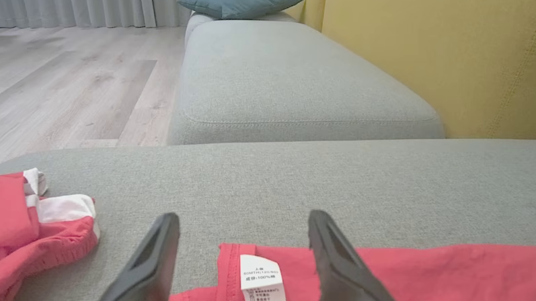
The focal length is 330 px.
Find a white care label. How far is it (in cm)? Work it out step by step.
Position in the image: (261, 280)
Edges: (244, 297), (284, 292)
Apparent span = √((284 − 244)² + (297 − 292)²) = 40 px
Actual span ≈ 2.5 cm
Depth = focal length × actual span / apparent span = 330 × 2.5 / 40 = 20.6 cm
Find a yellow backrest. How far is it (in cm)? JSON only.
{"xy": [515, 25], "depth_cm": 54.2}
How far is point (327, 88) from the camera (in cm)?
68.6
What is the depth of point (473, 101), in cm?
64.0
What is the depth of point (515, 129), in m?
0.604
